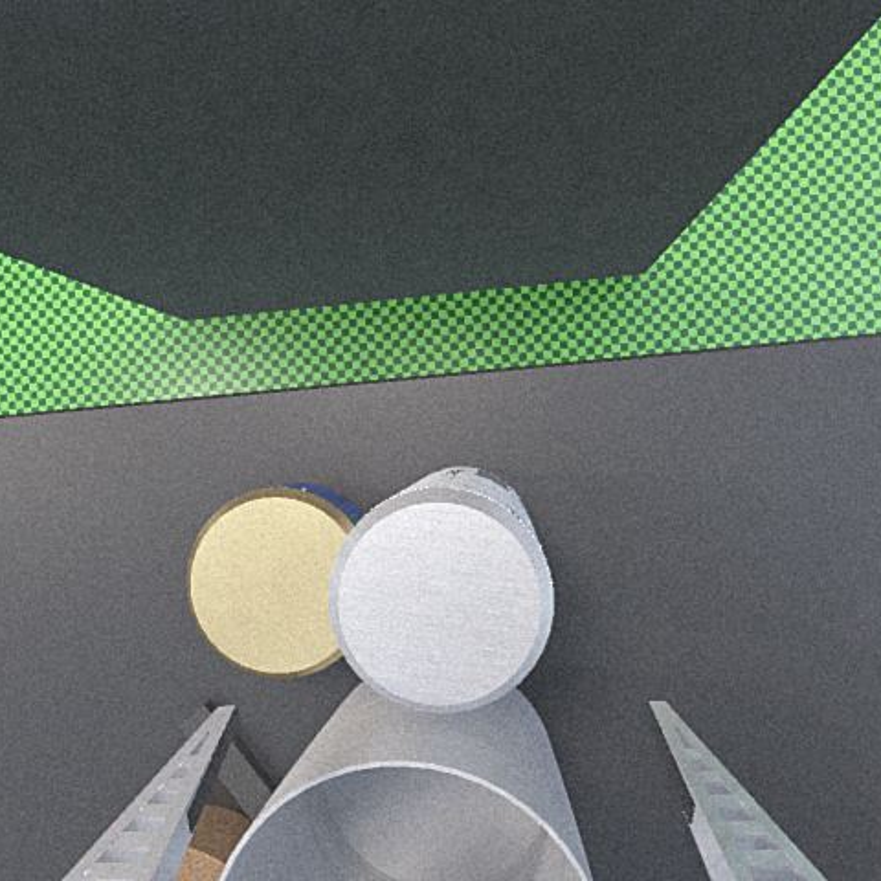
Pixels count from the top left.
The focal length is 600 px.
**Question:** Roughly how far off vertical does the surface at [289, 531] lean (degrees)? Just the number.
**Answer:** 90

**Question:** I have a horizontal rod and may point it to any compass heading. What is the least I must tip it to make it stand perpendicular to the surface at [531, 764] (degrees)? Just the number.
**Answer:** 3

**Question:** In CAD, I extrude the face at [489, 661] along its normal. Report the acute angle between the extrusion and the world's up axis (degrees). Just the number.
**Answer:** 0

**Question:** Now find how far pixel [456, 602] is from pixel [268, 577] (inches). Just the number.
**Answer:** 4.9

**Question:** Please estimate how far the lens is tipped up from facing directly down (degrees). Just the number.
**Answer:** 5

